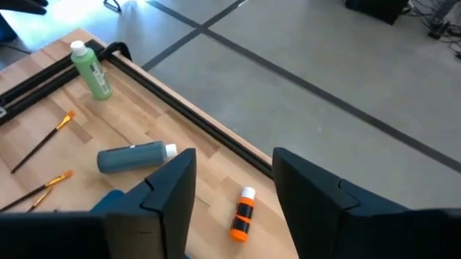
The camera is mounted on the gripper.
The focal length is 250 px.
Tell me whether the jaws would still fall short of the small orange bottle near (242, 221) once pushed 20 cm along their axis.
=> Yes.
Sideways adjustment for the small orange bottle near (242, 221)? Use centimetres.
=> 3.8 cm right.
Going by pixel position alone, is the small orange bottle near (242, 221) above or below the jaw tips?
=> Below.
